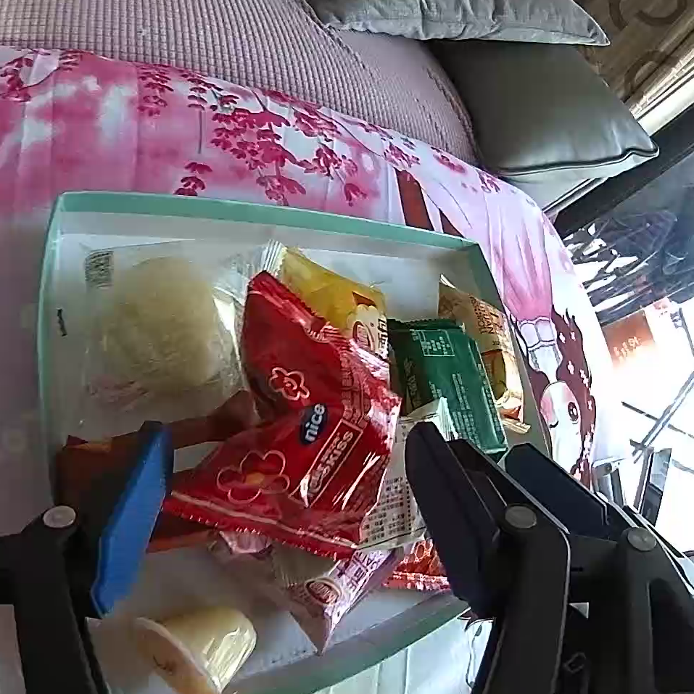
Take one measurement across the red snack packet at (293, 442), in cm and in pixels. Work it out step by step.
Actual span ≈ 6.7 cm
Endpoints: (258, 533), (337, 330)
Apparent span = sqrt((337 - 258)^2 + (533 - 330)^2) = 218 px
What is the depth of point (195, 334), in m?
0.166
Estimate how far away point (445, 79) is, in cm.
50.1
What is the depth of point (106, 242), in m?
0.204
